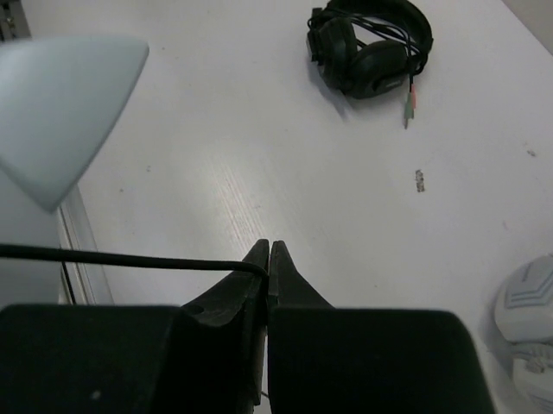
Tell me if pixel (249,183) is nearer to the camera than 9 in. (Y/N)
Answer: N.
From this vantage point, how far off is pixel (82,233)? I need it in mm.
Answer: That's 382 mm.
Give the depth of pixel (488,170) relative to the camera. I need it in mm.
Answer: Maybe 436 mm.
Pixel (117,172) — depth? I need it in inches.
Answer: About 16.1 in.
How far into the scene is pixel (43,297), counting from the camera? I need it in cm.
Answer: Roughly 8.3 cm from the viewpoint.
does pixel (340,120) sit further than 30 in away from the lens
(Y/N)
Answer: N.
